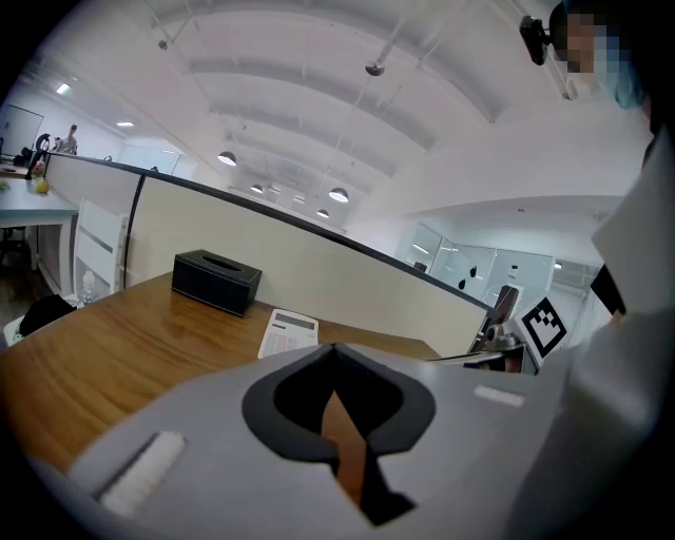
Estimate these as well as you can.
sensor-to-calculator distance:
0.33 m.
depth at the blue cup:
No blue cup visible.
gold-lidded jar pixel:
Gold-lidded jar not visible.
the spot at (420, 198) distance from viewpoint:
2.76 m.
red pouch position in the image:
No red pouch in this image.
